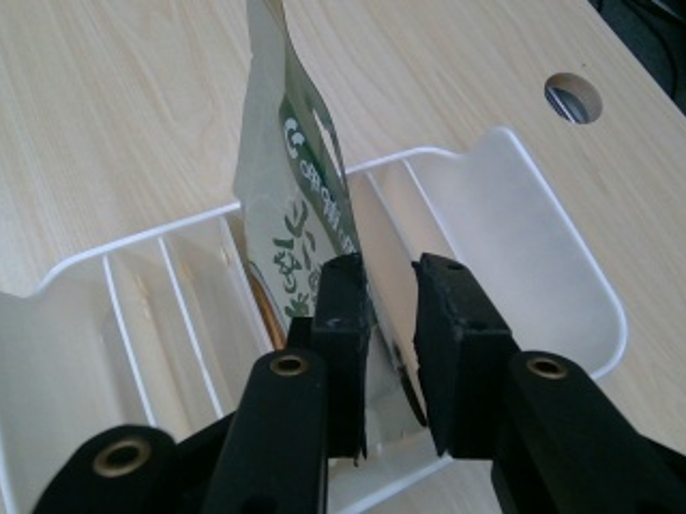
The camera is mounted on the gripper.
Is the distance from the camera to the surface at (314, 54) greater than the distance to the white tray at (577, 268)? Yes
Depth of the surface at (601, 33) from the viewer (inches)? ~15.7 in
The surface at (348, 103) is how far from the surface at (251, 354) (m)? ~0.187 m
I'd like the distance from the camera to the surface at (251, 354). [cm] ~25.8 cm
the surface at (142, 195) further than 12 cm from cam Yes
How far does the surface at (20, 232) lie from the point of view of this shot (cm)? ~26.5 cm
